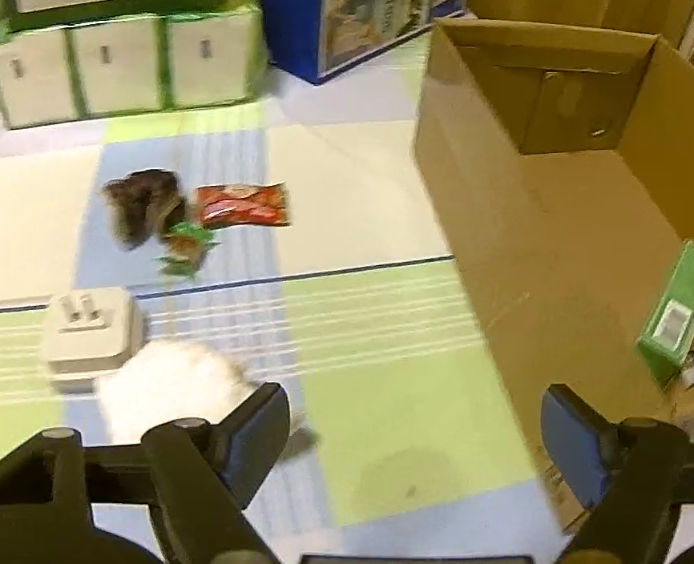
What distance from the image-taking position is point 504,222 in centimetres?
32.3

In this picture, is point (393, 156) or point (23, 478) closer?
point (23, 478)

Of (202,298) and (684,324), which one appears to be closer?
(684,324)

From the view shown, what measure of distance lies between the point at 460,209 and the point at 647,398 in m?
0.217

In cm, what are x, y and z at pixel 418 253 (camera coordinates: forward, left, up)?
(43.0, -5.2, 2.1)

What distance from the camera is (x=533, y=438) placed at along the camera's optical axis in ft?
1.050

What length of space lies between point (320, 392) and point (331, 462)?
4.6 cm

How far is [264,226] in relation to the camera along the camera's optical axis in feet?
1.437

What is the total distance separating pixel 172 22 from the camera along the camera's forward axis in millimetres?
462

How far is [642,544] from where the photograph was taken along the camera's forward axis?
0.203 ft

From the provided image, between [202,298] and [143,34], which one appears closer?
[202,298]

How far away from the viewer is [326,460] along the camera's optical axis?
12.63 inches

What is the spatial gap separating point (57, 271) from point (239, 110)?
232mm

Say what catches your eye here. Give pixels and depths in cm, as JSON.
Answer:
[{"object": "white wall-plug adapter", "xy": [94, 331], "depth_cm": 33.4}, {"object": "dark crumpled wrapper", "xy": [142, 207], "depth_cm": 41.0}, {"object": "open cardboard box", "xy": [595, 223], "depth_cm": 46.3}, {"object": "checked tablecloth", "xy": [354, 351], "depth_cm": 37.1}, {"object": "red snack sachet", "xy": [242, 207], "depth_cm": 43.0}, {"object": "fluffy white ball", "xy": [170, 391], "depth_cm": 29.2}]

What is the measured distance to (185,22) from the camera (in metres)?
0.465

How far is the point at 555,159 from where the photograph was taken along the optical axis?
1.689 ft

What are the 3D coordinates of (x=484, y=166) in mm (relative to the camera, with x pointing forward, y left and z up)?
(342, -80, 68)

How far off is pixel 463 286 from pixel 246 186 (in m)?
0.176
